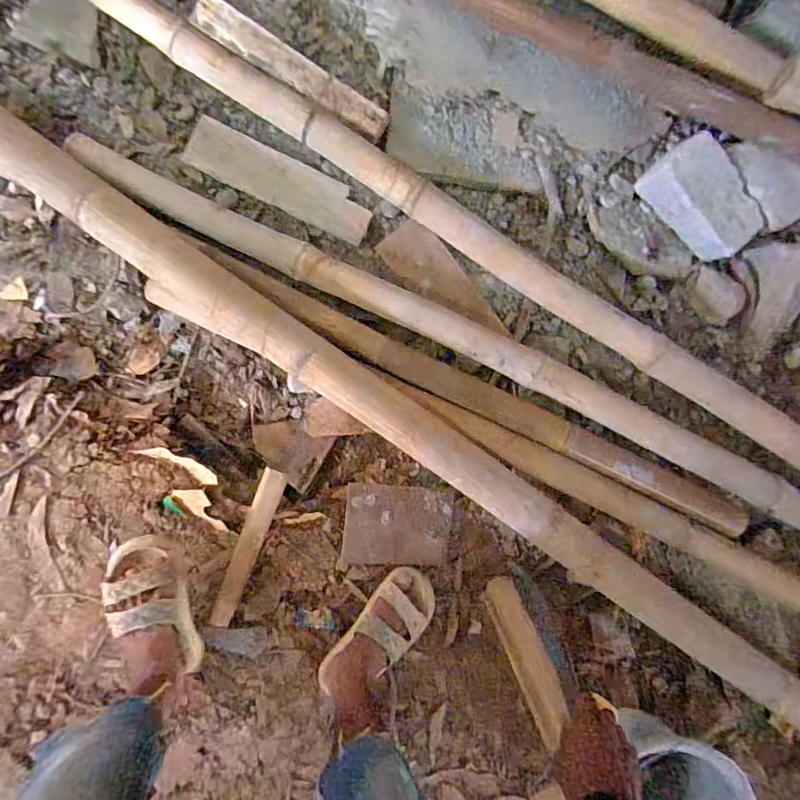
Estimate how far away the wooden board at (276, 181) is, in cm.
88.4
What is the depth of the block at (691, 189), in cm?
85.0
